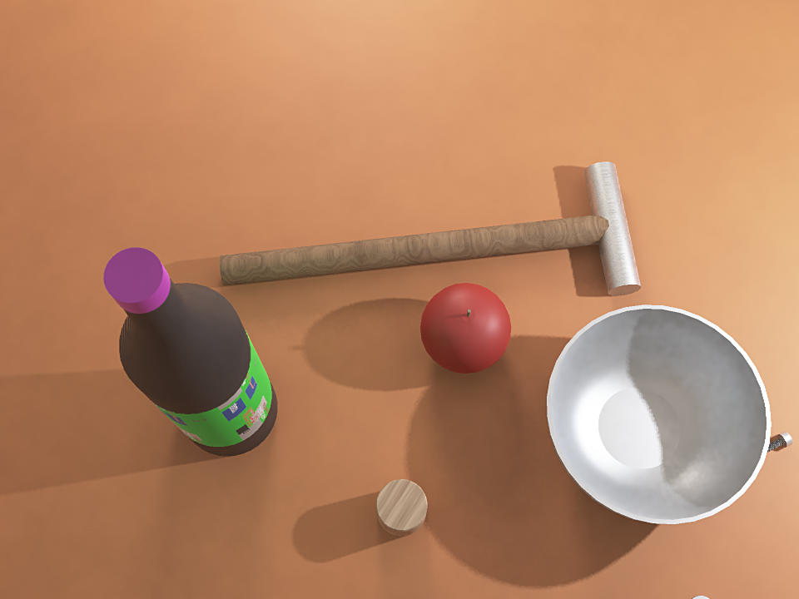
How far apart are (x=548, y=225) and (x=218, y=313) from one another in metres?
0.325

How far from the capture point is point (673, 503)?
2.402 feet

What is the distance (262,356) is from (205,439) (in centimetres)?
10.8

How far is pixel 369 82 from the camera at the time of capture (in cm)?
87.9

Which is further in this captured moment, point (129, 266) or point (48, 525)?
point (48, 525)

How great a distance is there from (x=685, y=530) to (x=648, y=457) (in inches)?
2.38

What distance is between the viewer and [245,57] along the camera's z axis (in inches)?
34.94

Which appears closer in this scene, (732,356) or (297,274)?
(732,356)

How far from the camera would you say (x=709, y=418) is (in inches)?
30.12

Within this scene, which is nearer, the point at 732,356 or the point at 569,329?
the point at 732,356

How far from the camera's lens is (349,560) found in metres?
0.743

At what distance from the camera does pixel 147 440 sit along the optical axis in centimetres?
77.3

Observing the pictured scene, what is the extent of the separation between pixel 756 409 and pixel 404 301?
0.284 meters

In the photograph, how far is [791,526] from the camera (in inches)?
29.59

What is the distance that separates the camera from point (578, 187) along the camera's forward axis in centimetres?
84.5

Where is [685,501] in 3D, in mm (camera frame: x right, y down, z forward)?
(212, 150, 732)

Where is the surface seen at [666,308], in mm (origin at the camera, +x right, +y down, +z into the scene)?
(201, 7, 741)
